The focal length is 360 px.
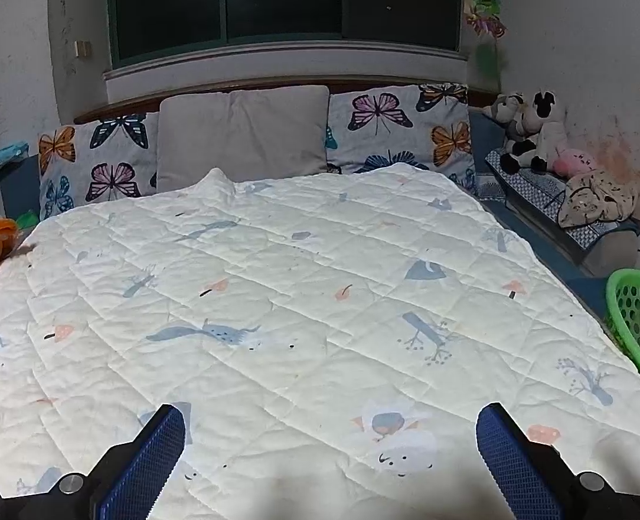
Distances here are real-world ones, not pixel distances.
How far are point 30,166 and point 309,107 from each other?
1.14 metres

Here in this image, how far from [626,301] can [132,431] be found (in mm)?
598

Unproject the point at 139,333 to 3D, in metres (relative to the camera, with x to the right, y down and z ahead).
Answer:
(-0.167, 0.063, 0.302)

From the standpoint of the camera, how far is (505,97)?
1280 mm

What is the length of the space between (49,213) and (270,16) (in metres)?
1.53

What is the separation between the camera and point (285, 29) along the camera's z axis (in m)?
1.77

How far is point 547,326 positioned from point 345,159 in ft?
3.27

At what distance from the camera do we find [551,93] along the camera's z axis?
3.547 ft

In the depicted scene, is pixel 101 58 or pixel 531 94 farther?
pixel 101 58

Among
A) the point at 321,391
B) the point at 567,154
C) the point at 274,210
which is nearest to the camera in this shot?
the point at 321,391

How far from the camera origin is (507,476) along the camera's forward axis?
3.00 inches

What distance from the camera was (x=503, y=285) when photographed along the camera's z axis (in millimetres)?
351

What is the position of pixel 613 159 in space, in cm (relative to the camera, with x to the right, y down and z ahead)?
(101.8, -39.8, 93.9)

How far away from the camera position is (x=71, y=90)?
1277 mm

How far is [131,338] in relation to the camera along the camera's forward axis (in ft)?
0.97

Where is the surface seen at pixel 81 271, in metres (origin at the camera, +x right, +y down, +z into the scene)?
(-0.310, 0.005, 0.402)

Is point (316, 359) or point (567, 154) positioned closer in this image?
point (316, 359)

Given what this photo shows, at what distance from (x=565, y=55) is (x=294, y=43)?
133.7 centimetres

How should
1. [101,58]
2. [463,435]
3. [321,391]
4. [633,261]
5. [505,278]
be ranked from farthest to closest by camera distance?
[101,58] → [633,261] → [505,278] → [321,391] → [463,435]

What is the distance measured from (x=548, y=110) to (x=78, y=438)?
1539mm

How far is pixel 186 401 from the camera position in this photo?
23.7cm

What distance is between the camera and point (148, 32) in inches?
64.82

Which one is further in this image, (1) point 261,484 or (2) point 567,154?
(2) point 567,154
